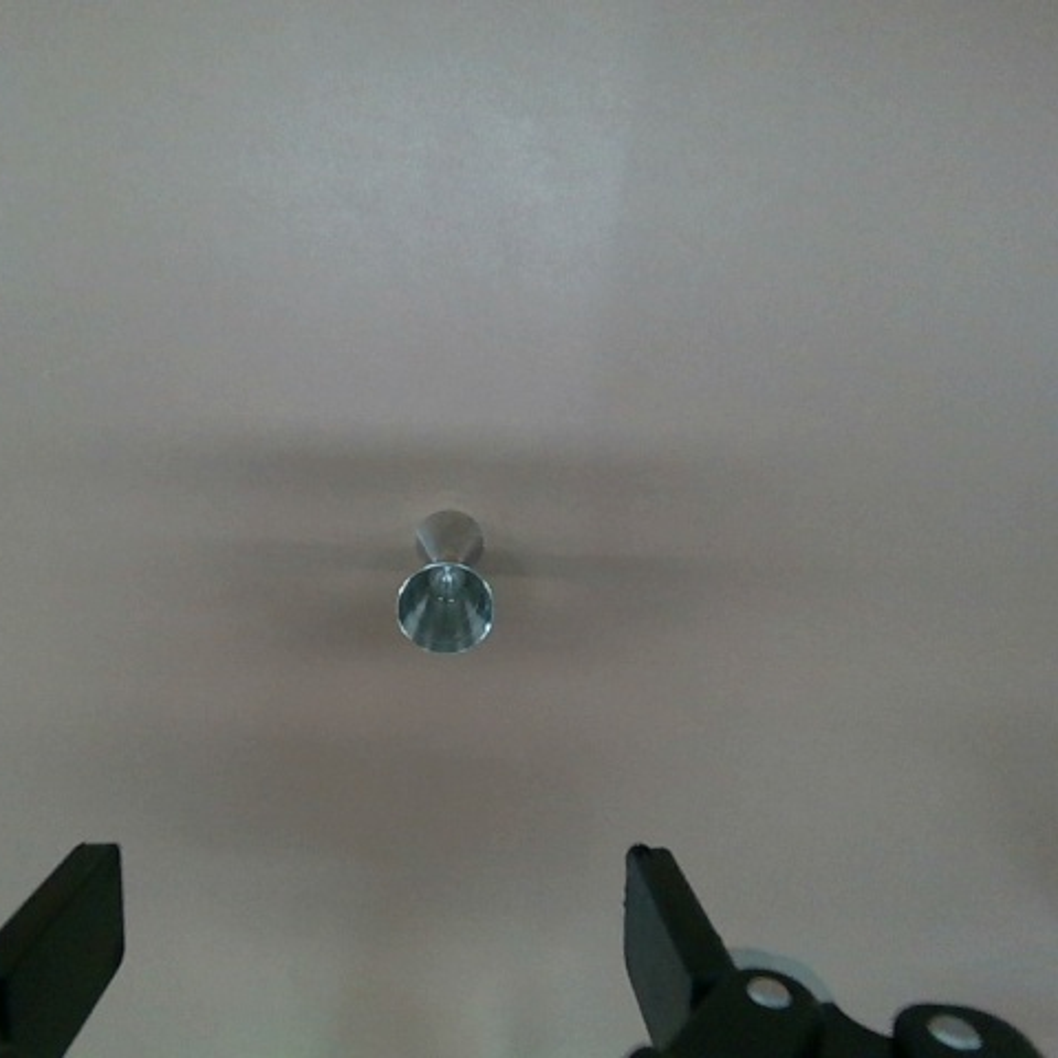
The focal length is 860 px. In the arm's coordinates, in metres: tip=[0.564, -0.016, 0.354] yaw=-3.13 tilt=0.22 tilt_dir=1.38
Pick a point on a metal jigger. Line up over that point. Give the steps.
Metal jigger: pixel (441, 600)
Spot straight below the gripper: (442, 460)
Error right in the image ≈ 0.002 m
Error up in the image ≈ -0.045 m
Image right, in the arm's axes = (cos(yaw), sin(yaw)) = (cos(-3.13), sin(-3.13)) = (-1.000, -0.012)
Image up, in the arm's axes = (-sin(yaw), cos(yaw)) = (0.012, -1.000)
Move = error right × image right + error up × image up = 0.002 × (-1.000, -0.012) + (-0.045) × (0.012, -1.000) = (-0.003, 0.045) m
Goal = tip + move = (0.564, -0.016) + (-0.003, 0.045) = (0.561, 0.029) m
Distance to move = √((-0.003)² + 0.045²) = 0.045 m
Lined up already (within 0.02 m)? 0.045 ≥ 0.02, so no
